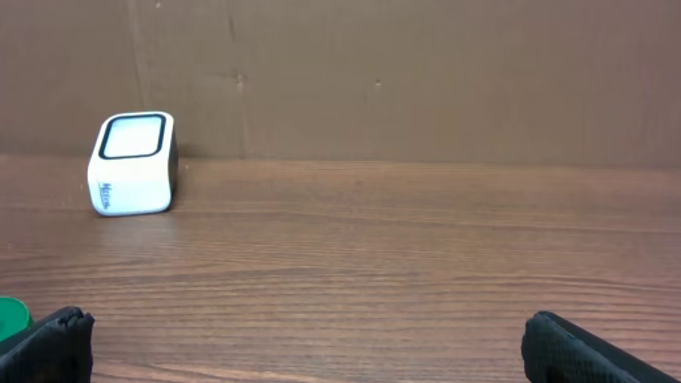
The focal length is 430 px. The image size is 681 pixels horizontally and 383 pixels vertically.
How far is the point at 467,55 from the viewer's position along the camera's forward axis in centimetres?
56.0

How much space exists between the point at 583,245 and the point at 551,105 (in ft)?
0.721

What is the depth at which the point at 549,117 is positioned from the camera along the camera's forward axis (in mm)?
593

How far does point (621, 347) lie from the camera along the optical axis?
1.094 feet

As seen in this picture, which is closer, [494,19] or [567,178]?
[494,19]

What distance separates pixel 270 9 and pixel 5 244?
1.344 feet

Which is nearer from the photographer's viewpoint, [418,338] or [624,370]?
[624,370]

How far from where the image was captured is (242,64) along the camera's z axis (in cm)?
58.3

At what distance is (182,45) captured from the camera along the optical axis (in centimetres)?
57.5

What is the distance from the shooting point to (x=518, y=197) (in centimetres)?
53.8

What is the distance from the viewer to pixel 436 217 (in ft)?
1.624

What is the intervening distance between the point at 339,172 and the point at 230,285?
258mm

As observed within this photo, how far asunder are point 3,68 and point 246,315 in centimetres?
57.3

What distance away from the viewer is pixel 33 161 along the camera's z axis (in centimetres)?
63.2

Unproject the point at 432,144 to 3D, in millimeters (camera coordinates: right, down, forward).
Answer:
(131, -68, 621)

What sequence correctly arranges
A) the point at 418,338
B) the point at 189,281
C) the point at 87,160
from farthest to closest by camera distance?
the point at 87,160, the point at 189,281, the point at 418,338

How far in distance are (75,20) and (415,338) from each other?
1.955ft

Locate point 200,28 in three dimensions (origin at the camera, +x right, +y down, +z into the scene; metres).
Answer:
(-0.189, -0.220, 0.563)

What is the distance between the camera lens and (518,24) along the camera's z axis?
539 millimetres

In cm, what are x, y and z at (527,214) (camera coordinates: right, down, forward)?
(21.2, 2.6, 50.3)

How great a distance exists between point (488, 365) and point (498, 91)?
15.09 inches

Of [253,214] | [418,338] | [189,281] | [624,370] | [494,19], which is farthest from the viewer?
[494,19]

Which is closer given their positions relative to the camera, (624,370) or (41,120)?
(624,370)
